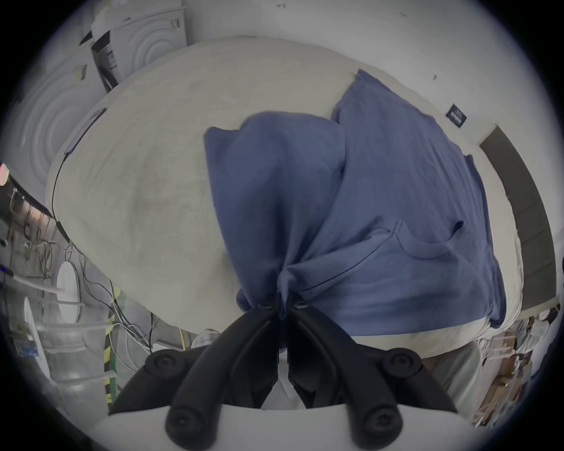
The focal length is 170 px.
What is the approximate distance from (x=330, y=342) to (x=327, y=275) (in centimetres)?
6.0

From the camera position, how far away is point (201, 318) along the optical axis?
0.109 m

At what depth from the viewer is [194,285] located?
115 mm

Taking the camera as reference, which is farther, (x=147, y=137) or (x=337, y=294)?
(x=147, y=137)

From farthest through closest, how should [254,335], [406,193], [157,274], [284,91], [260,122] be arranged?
[284,91] > [406,193] > [260,122] > [157,274] > [254,335]

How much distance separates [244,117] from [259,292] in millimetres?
197

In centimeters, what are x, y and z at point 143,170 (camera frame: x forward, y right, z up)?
(13.9, -15.7, 6.3)

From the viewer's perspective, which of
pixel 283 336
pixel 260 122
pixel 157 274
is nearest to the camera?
pixel 283 336

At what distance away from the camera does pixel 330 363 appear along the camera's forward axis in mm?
48

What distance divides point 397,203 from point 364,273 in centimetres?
9.7

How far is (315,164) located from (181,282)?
14.8 centimetres

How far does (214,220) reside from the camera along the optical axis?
0.132 m

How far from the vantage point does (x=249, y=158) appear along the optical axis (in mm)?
131

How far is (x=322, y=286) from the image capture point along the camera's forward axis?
0.376ft

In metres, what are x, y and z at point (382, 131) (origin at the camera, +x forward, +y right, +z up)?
(0.202, 0.155, 0.148)

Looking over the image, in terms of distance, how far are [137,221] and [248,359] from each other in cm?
15.6

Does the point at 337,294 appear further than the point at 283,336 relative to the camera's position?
Yes

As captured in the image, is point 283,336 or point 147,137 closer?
point 283,336

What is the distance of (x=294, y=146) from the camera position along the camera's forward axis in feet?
0.436

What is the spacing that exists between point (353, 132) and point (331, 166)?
91 mm

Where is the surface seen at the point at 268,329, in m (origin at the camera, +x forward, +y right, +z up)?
(0.075, -0.007, -0.053)

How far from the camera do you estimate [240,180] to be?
0.416 ft

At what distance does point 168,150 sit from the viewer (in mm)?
151
